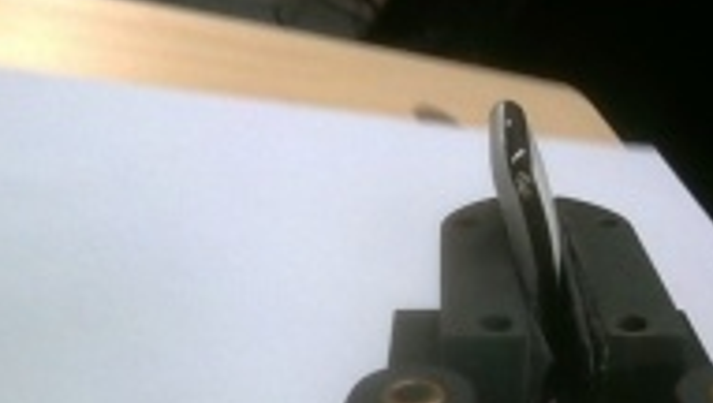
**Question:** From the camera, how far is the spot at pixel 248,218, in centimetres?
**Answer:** 38.0

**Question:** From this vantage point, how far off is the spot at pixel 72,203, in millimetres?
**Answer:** 335

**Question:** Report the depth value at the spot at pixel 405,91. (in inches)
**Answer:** 23.1

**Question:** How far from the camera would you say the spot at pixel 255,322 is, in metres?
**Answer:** 0.339

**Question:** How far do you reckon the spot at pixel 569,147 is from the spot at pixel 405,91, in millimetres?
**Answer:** 140

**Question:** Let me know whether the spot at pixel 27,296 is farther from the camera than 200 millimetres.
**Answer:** Yes.

